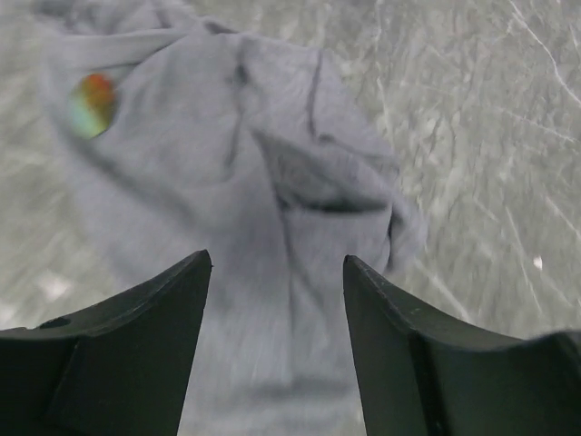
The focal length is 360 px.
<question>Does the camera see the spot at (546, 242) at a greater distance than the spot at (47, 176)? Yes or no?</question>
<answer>yes</answer>
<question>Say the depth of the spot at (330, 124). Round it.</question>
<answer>28 cm</answer>
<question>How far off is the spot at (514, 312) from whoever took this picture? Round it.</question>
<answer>29 cm</answer>
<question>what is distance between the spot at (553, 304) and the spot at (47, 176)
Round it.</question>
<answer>42 cm</answer>
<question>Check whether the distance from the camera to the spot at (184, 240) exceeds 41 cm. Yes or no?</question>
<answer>no</answer>
